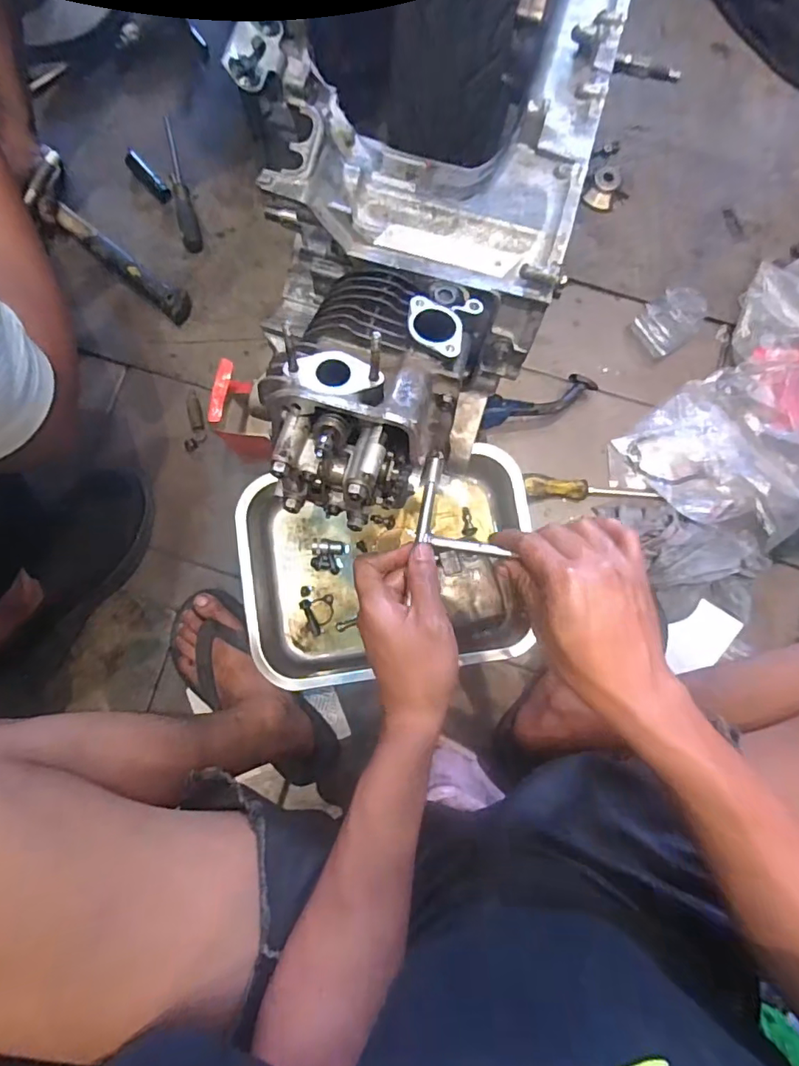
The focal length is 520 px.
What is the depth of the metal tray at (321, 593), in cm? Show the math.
Opposite edges: (239, 571), (531, 529)
Real size across the view ~ 36.3 cm
Apparent size = sqrt((531 - 239)**2 + (571 - 529)**2) = 295 px
Distance from the camera = focal length * real size / apparent size = 520 * 36.3 / 295 = 64.0 cm
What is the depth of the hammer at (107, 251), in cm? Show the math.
Opposite edges: (33, 168), (180, 327)
Real size across the view ~ 29.4 cm
Apparent size = sqrt((180 - 33)**2 + (327 - 168)**2) = 217 px
Distance from the camera = focal length * real size / apparent size = 520 * 29.4 / 217 = 70.5 cm
